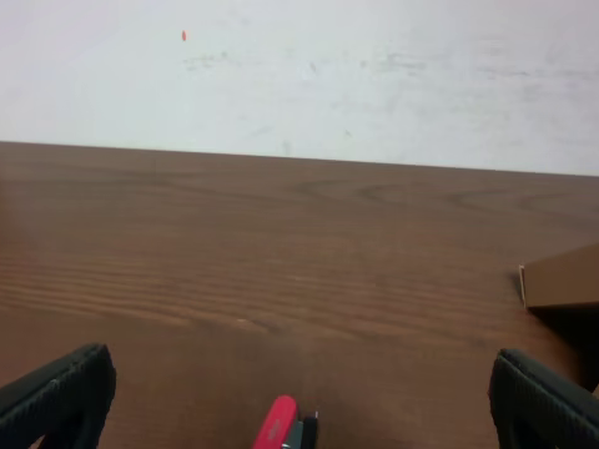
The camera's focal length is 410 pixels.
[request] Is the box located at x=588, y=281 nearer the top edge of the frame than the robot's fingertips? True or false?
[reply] True.
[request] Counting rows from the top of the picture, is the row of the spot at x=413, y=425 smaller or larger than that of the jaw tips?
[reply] Larger.
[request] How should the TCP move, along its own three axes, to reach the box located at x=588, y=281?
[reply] Right 203mm / down 86mm / forward 165mm.
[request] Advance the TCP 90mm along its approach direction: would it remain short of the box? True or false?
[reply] True.
